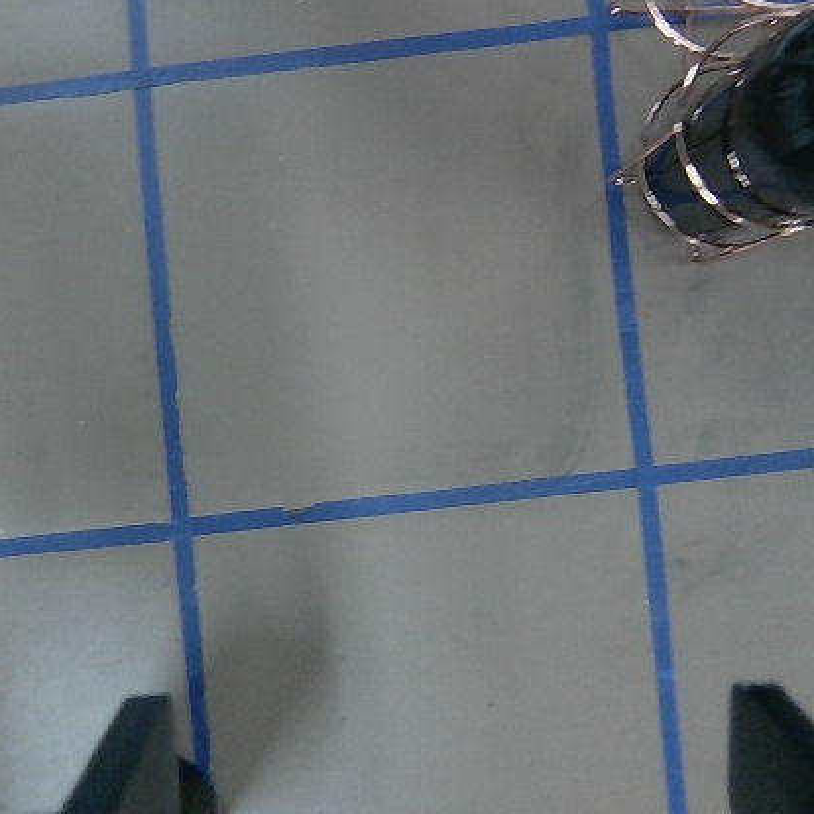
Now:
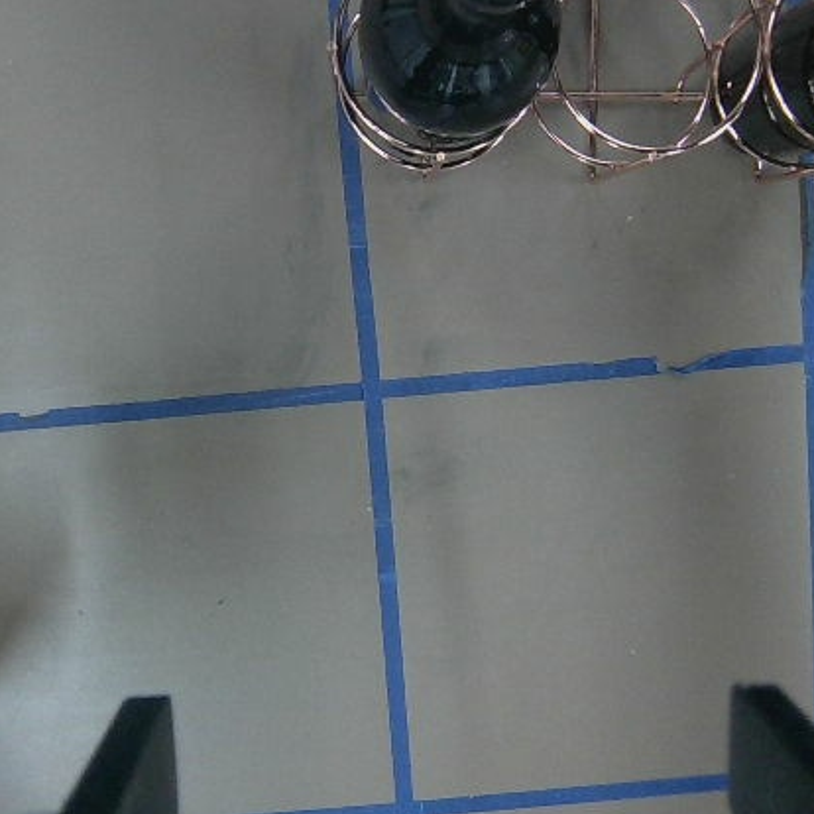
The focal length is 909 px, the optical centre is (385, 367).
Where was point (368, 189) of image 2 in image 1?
[638, 273]
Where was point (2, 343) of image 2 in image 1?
[268, 436]
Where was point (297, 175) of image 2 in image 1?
[565, 262]
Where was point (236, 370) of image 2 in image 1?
[505, 459]
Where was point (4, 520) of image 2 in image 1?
[267, 619]
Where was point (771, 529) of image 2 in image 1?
out of view
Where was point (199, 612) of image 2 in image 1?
[468, 715]
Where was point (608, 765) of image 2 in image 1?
out of view
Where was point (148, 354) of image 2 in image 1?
[415, 445]
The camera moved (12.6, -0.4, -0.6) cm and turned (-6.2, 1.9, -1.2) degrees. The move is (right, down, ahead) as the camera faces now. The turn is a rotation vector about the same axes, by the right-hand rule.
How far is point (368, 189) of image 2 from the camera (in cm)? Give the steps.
In image 1: (638, 273)
Lens distortion: small
Corrected for the turn = (638, 273) rotated by (6.2, -1.9, 1.2) degrees = (613, 178)
Disparity in x = 613 − 368 = 245 px
Pixels from centre = 613 − 385 = 228 px
Depth = (focal length × move right − pixels from centre × move ahead) / disparity = (909 × 12.6 − 228 × (-0.6)) / 245 = (11453.4 − (-136.8)) / 245 = 11590.2 / 245 = 47.3 cm
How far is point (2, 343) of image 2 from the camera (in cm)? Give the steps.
In image 1: (268, 436)
Lens distortion: small
Corrected for the turn = (268, 436) rotated by (6.2, -1.9, 1.2) degrees = (237, 335)
Disparity in x = 237 − 2 = 235 px
Pixels from centre = 237 − 385 = -148 px
Depth = (focal length × move right − pixels from centre × move ahead) / disparity = (909 × 12.6 − (-148) × (-0.6)) / 235 = (11453.4 − 88.8) / 235 = 11364.6 / 235 = 48.4 cm
